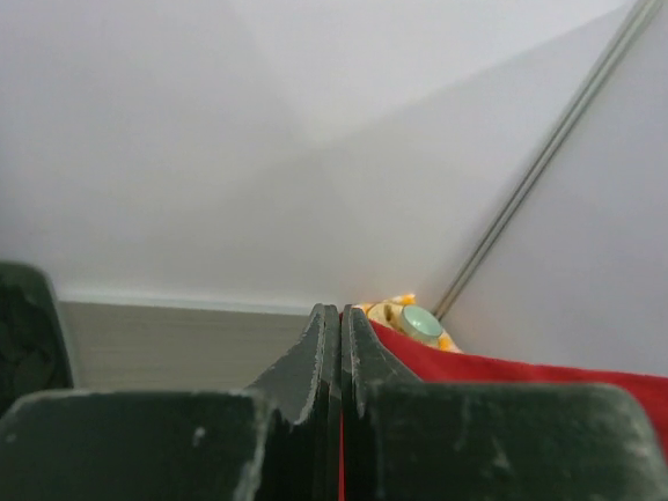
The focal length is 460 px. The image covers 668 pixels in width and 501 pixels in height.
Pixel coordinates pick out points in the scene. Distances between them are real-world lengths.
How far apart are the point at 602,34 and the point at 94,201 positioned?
1040 millimetres

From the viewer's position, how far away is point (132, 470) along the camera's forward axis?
3.1 centimetres

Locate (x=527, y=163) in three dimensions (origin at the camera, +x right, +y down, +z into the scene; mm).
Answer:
(469, -210, 1084)

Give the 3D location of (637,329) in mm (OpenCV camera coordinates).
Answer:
(584, 151, 845)

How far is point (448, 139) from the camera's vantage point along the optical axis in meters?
0.956

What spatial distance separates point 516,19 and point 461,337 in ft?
2.537

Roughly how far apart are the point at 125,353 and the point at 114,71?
451 millimetres

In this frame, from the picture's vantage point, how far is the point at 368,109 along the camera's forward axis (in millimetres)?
849

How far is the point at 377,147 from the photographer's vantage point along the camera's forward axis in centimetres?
91.0

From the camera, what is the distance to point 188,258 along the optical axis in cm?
91.4

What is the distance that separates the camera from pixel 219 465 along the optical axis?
0.101ft

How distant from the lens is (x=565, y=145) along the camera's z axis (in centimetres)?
101.3

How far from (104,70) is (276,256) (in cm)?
47.4

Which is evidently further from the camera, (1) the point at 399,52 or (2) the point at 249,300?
(2) the point at 249,300

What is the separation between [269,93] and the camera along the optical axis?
0.766 metres

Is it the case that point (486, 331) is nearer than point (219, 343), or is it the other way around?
point (219, 343)

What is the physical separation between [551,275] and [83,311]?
0.962 metres

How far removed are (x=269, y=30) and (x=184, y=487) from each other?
0.768m

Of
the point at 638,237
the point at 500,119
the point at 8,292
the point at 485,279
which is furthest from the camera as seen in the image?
the point at 485,279

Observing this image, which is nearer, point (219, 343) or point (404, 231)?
point (219, 343)

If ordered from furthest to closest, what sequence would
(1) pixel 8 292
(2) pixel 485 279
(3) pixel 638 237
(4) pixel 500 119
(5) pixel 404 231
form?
(2) pixel 485 279, (5) pixel 404 231, (4) pixel 500 119, (3) pixel 638 237, (1) pixel 8 292

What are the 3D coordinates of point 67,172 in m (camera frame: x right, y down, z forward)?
(-0.422, -0.123, 0.731)

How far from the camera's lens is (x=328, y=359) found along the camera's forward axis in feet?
0.309
